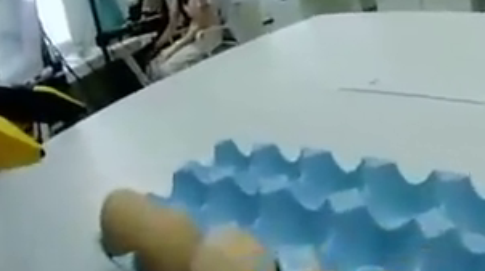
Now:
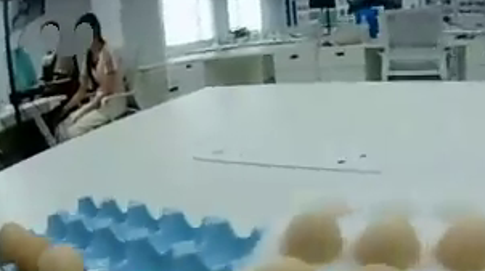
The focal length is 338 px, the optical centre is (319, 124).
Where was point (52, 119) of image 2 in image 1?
[143, 57]
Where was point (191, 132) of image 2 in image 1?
[324, 60]
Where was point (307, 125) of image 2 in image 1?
[461, 56]
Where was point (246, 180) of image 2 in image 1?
[424, 117]
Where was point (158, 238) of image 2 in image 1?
[361, 201]
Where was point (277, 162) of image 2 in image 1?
[451, 96]
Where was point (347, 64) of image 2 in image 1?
out of view
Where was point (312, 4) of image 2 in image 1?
out of view
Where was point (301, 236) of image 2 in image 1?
out of view
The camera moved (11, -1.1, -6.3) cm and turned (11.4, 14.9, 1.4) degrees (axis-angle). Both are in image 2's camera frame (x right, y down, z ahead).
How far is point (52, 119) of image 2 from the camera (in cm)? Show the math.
Same point in image 1: (143, 57)
Lens distortion: too large to triangulate
Depth by eye ≈ 177.5 cm
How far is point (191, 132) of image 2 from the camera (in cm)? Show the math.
Same point in image 1: (324, 60)
Lens distortion: too large to triangulate
Depth by eye ≈ 64.0 cm
